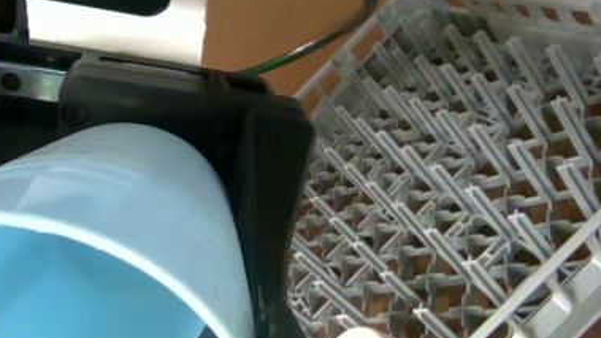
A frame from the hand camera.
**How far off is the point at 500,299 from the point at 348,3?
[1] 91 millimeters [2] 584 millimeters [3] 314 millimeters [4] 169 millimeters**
2

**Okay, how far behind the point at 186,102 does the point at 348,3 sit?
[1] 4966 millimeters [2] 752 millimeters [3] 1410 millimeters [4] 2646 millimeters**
2

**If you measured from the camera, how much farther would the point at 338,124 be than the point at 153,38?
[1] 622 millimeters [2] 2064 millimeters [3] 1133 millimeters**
1

